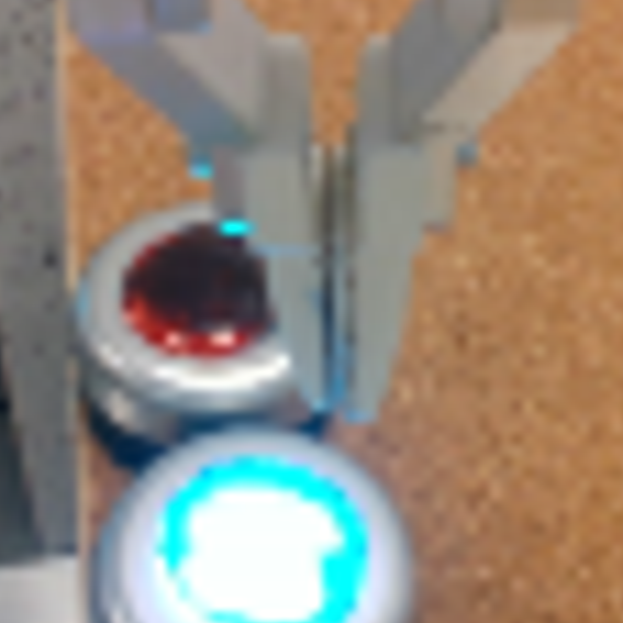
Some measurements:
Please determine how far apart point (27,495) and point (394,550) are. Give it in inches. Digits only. 65.0
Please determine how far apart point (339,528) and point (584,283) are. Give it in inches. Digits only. 5.6
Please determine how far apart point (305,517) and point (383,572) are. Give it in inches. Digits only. 0.8
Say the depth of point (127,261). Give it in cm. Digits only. 29.2
